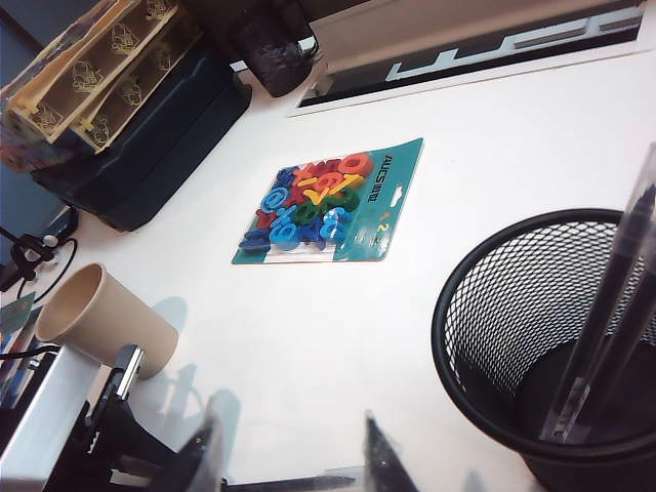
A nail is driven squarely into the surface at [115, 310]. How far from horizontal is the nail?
11 degrees
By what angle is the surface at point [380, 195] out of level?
1 degree
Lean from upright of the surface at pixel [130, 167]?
1 degree
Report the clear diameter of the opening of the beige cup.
70 mm
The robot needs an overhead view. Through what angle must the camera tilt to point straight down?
52 degrees
